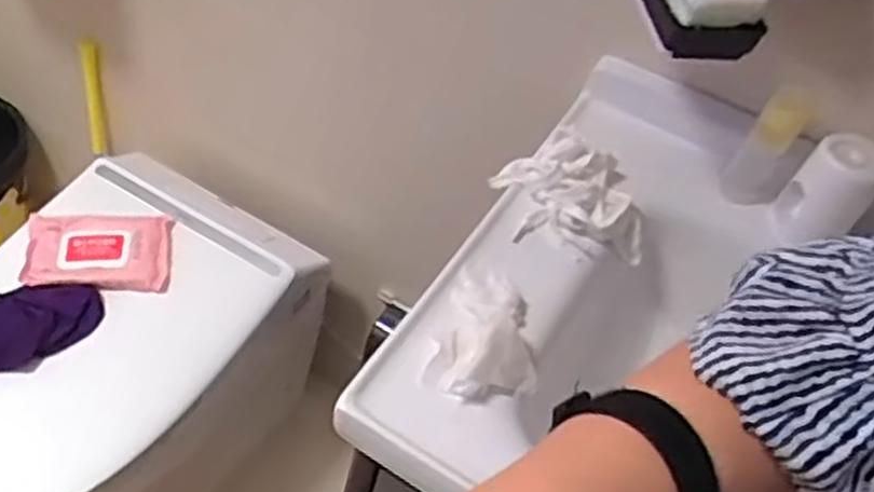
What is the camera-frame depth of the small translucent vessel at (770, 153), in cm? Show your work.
Opposite edges: (798, 94), (732, 201)
Actual span across the line of sight ≈ 11.6 cm
Span in pixels = √((798 − 732)² + (201 − 94)²) = 126 px
Focal length ≈ 830 px
Distance from the camera = focal length × actual span / span in pixels = 830 × 11.6 / 126 = 76.4 cm
